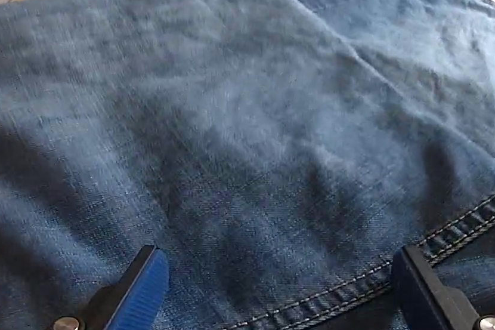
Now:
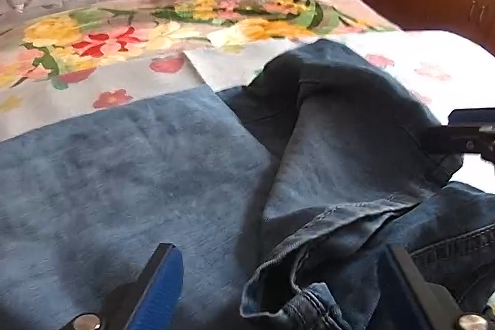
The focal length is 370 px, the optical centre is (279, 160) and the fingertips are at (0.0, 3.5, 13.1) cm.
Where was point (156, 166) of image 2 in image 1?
[215, 26]
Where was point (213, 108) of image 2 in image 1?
out of view
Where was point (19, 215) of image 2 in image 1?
[65, 56]
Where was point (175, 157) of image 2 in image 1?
[234, 20]
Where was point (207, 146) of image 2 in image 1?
[268, 14]
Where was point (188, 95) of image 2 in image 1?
out of view
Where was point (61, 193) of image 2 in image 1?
[113, 41]
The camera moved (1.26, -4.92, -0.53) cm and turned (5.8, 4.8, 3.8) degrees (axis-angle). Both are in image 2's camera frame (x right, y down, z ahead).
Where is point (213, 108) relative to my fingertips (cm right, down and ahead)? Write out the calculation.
Match in image 1: out of view, so can't triangulate
Estimated depth ~ 21.5 cm
Right of the camera = (x - centre x) * depth / focal length = (213 - 279) * 21.5 / 370 = -3.8 cm
Down from the camera = (y - centre y) * depth / focal length = (108 - 160) * 21.5 / 370 = -3.0 cm
Offset = (right, down, depth) - fingertips = (-3.8, -3.0, 21.5) - (0.0, 3.5, 13.1) = (-3.8, -6.5, 8.4) cm
Is that point where the fingertips would close? no
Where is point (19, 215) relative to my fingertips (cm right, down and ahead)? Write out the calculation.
Match in image 1: (65, 56)
Lens distortion: too large to triangulate
Estimated depth ~ 13.6 cm
Right of the camera ~ -11.8 cm
Down from the camera ~ 2.5 cm
Offset = (right, down, depth) - fingertips = (-11.8, 2.5, 13.6) - (0.0, 3.5, 13.1) = (-11.8, -1.0, 0.5) cm
Is that point where the fingertips would close? no
